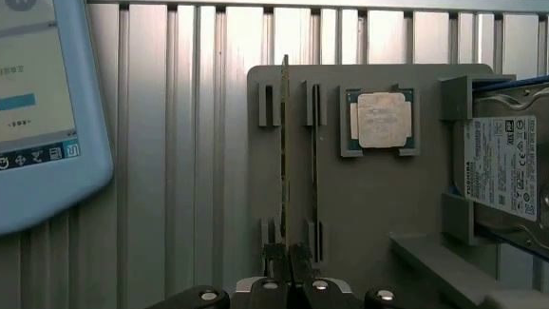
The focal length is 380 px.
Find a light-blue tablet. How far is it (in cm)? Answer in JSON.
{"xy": [37, 151], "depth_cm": 27.2}
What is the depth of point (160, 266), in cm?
30.9
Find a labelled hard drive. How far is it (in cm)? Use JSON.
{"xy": [512, 149], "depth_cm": 23.3}
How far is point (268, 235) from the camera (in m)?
0.300
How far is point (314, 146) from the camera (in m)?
0.294
